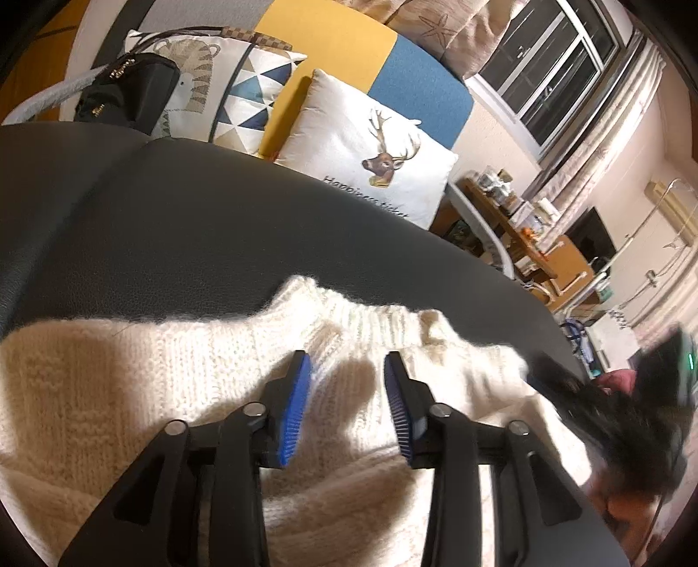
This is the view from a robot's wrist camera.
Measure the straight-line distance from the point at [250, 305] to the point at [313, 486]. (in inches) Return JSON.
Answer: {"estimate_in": 3.7}
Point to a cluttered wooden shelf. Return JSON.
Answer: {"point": [524, 227]}
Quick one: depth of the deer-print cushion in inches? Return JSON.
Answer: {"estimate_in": 23.7}
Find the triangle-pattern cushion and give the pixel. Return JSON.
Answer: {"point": [244, 96]}
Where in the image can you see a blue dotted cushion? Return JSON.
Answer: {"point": null}
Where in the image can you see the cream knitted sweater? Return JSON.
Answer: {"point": [131, 393]}
